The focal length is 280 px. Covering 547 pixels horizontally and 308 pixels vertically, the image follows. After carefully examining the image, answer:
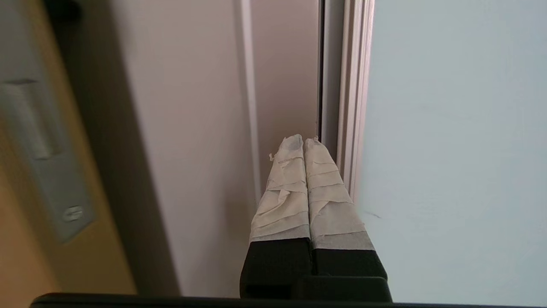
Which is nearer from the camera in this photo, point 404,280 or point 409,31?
point 409,31

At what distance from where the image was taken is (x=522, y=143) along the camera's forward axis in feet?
0.73

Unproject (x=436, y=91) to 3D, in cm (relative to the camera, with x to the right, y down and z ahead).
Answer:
(13.1, -5.4, 22.4)

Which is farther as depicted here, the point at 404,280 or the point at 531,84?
the point at 404,280

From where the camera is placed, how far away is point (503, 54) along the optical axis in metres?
0.20

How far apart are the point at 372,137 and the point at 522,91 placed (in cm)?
11.2

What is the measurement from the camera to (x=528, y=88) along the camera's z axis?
0.21 m

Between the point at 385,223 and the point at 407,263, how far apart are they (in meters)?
0.05

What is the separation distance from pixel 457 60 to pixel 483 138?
0.07 m

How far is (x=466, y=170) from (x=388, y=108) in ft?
0.29

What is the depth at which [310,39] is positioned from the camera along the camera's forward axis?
0.23 metres

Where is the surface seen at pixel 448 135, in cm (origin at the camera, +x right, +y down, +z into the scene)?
(14.7, -1.9, 23.4)

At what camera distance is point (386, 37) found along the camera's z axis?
0.22 meters

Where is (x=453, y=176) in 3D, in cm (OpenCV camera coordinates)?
(15.9, 1.7, 24.5)

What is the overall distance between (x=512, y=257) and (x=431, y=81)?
188 mm

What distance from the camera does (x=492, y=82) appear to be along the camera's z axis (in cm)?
21.2

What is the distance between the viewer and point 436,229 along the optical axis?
0.874 ft

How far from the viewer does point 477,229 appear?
0.26 meters

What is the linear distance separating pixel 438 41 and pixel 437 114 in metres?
0.06

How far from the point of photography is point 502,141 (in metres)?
0.23
